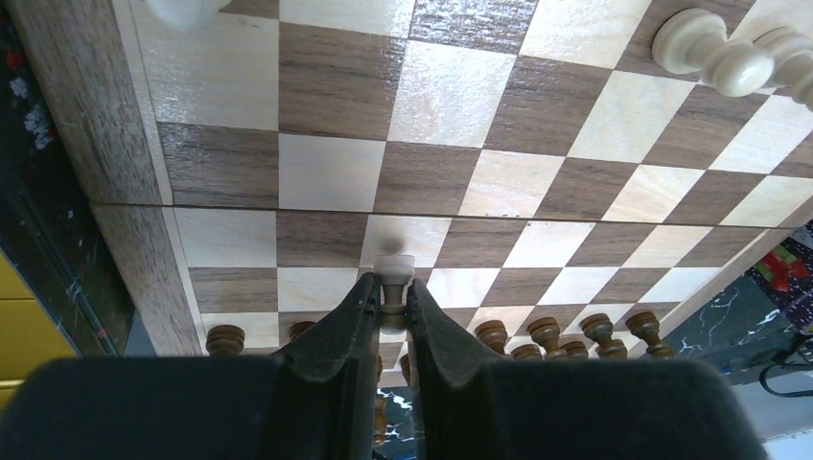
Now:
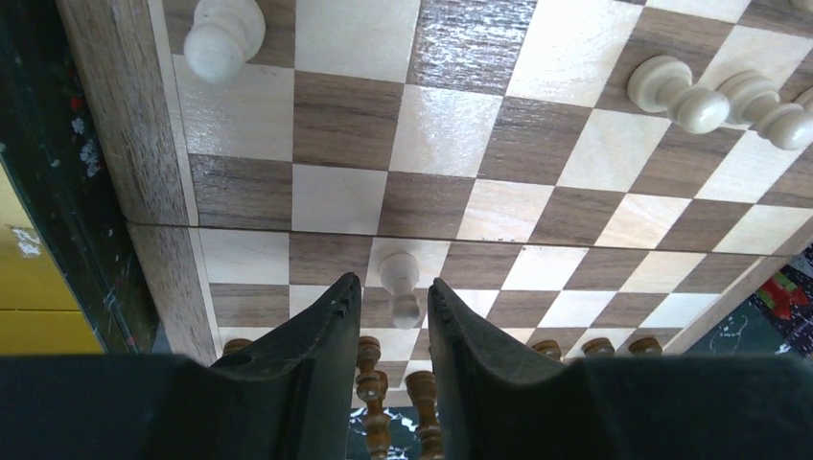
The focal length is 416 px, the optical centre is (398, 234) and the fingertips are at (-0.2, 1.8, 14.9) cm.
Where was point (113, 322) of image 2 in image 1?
[80, 314]
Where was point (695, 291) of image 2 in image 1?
[697, 265]
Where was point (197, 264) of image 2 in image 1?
[174, 248]
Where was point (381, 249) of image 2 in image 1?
[377, 227]
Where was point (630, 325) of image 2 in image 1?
[629, 300]
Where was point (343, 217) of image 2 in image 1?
[336, 192]
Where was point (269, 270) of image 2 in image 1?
[255, 252]
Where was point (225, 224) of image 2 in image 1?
[204, 203]
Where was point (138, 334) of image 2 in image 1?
[111, 325]
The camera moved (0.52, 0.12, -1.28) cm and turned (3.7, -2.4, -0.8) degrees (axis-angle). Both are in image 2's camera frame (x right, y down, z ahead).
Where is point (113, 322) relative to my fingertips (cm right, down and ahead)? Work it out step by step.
In image 1: (80, 314)
Lens distortion: small
Corrected for the turn = (80, 314) rotated by (-3.7, 2.4, 0.8) degrees = (101, 335)
Parallax in y = 335 - 322 = 13 px
Pixels from centre = 335 - 234 = 101 px
Depth = (focal length * move down - pixels from centre * move ahead) / parallax = (416 * 0.12 - 101 * (-1.28)) / 13 = (49.92 - (-129.28)) / 13 = 179.2 / 13 = 13.8 cm
Right of the camera: about -9.6 cm
Down from the camera: about 3.0 cm
Offset = (right, down, depth) - fingertips = (-9.6, 3.0, 13.8) - (-0.2, 1.8, 14.9) = (-9.4, 1.2, -1.1) cm
Between the fingers? no
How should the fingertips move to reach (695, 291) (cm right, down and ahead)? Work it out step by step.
In image 1: (697, 265)
Lens distortion: small
Corrected for the turn = (697, 265) rotated by (-3.7, 2.4, 0.8) degrees = (726, 298)
Parallax in x = 726 - 695 = 31 px
Pixels from centre = 726 - 398 = 328 px
Depth = (focal length * move right - pixels from centre * move ahead) / parallax = (416 * 0.52 - 328 * (-1.28)) / 31 = (216.32 - (-419.84)) / 31 = 636.16 / 31 = 20.5 cm
Right of the camera: about 14.8 cm
Down from the camera: about 2.9 cm
Offset = (right, down, depth) - fingertips = (14.8, 2.9, 20.5) - (-0.2, 1.8, 14.9) = (15.0, 1.1, 5.6) cm
Between the fingers? no
